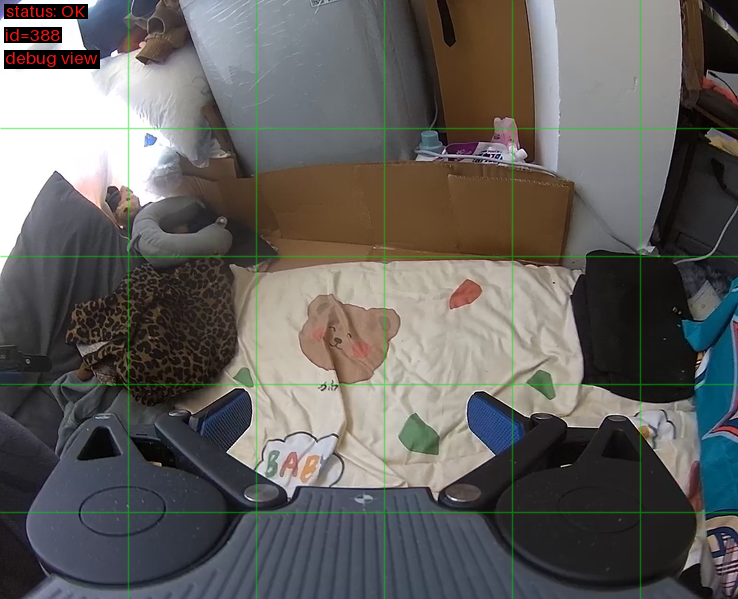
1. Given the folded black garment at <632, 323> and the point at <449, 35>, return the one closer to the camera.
the folded black garment at <632, 323>
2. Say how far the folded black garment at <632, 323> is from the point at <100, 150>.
about 1345 mm
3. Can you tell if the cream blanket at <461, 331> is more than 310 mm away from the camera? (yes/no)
yes
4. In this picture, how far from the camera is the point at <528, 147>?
about 813 mm
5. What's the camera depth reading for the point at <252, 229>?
about 999 mm
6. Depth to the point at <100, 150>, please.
about 668 mm
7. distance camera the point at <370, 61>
about 576 mm
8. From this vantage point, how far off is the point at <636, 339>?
about 474 mm
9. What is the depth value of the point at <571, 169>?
about 527 mm
